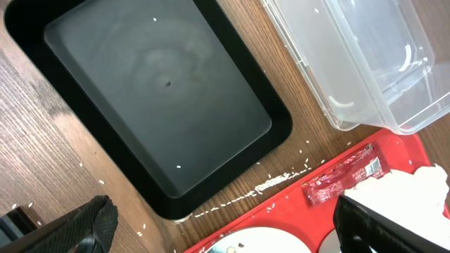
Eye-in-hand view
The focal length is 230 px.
1. So in this frame, is the red wrapper off to the left or the right of the gripper?
right
2. As seen in the frame, should the black tray seen at (145,62) be carried up or down to reach the red wrapper?
down
3. Please indicate whether the black tray seen at (145,62) is to the right or left of the gripper jaws in the image.
left
4. Is 45 cm forward too far, in the sense that the gripper's fingertips would go past the red wrapper? Reply YES or NO.
YES
